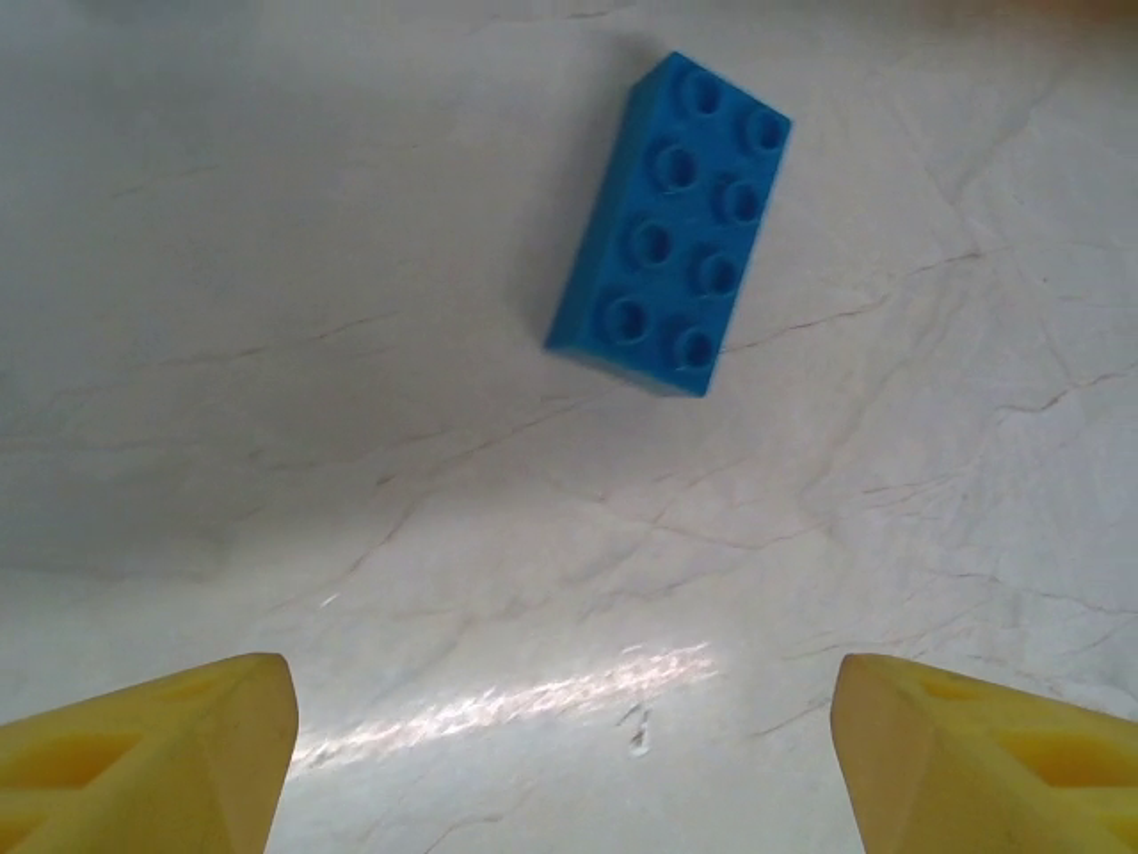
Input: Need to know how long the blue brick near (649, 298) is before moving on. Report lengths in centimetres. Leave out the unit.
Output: 6.2
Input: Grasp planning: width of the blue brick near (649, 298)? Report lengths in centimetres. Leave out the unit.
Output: 3.4
